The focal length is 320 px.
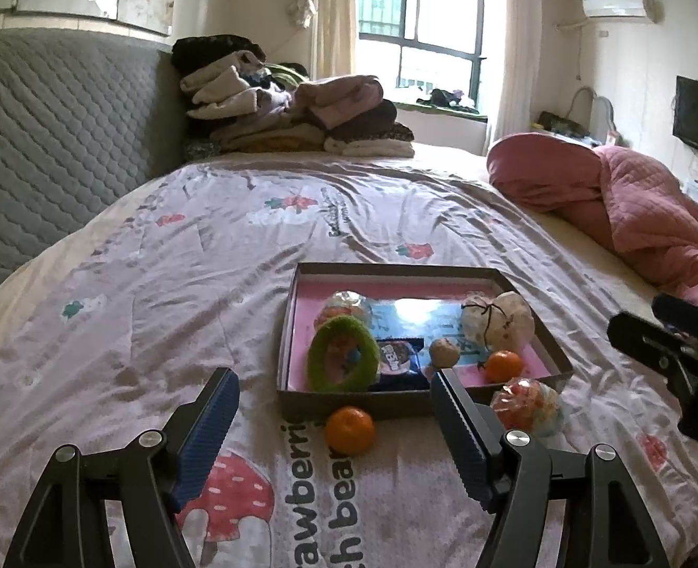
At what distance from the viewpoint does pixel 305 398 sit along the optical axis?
254 mm

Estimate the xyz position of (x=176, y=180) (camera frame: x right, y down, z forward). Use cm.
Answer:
(-48.7, -29.7, 79.5)

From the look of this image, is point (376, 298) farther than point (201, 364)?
Yes

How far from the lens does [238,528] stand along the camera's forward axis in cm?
16.8

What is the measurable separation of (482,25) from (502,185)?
129.61 inches

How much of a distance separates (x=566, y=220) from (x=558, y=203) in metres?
0.06

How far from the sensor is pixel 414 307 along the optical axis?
416 millimetres

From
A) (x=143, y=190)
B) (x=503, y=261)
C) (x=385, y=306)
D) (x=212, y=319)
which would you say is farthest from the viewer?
(x=143, y=190)

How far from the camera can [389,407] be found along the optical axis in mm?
261

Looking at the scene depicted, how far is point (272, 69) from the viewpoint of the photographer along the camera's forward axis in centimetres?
155.1

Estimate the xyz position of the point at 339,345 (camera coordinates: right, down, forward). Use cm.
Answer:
(-1.0, 6.0, 31.3)

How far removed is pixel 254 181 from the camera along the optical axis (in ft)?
2.62

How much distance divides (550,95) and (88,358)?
12.462 feet

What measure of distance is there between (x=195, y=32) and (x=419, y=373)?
2.45m

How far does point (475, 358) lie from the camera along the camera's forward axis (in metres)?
0.34

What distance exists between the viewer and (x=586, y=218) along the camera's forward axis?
0.74 meters

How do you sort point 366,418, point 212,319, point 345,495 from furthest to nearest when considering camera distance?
point 212,319, point 366,418, point 345,495

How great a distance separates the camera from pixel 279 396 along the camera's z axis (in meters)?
0.25

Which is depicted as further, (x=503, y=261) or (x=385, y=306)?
(x=503, y=261)

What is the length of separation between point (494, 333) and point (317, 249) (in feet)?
1.03

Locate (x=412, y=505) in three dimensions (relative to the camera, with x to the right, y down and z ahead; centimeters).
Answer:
(4.9, 16.5, 19.8)

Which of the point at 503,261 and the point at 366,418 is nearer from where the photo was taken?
the point at 366,418

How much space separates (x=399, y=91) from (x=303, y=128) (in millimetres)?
2133
